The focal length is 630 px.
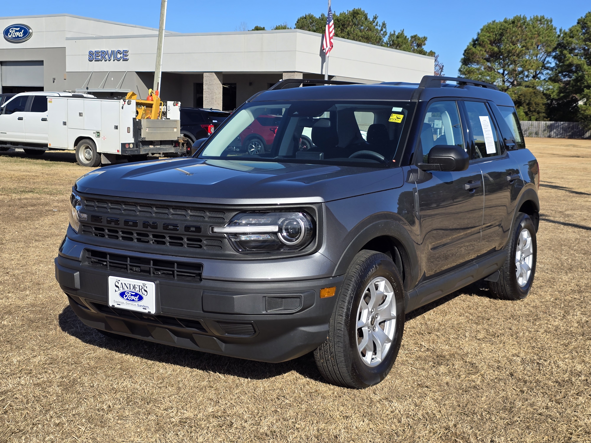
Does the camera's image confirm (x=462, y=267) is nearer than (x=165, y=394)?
No

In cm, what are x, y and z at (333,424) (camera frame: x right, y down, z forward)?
(21, 112, 347)

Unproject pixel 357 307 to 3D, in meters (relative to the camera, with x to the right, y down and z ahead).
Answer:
(0.36, 0.51, 3.70)

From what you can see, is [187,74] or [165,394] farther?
[187,74]

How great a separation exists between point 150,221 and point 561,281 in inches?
198

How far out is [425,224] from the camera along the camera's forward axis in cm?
441

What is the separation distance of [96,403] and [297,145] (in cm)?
230

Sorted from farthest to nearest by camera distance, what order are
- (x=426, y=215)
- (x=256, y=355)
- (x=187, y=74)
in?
(x=187, y=74) > (x=426, y=215) > (x=256, y=355)

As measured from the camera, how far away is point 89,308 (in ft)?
12.7

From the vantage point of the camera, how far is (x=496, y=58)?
7288cm

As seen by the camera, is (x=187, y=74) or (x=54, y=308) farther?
(x=187, y=74)

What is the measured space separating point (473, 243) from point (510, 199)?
0.89m

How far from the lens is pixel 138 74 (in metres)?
45.4

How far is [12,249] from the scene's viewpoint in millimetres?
7652

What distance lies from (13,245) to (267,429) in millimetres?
5689

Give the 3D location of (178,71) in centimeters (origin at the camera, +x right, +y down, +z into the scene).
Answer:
(-803, -1029, 4331)

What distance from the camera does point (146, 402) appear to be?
369cm

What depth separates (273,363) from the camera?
3998 millimetres

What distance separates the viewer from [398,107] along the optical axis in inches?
184

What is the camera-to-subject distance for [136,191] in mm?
3629

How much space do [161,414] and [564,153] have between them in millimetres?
37941

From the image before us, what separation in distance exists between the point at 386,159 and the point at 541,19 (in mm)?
80707

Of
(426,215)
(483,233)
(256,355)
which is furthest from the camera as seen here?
(483,233)
